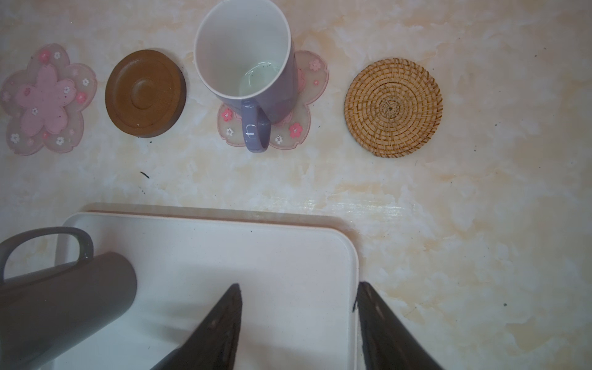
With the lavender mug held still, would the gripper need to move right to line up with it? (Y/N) N
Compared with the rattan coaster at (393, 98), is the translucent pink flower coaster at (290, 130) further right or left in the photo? left
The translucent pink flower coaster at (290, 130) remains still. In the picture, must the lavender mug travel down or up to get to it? down
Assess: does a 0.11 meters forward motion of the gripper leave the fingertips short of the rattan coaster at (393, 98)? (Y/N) Y
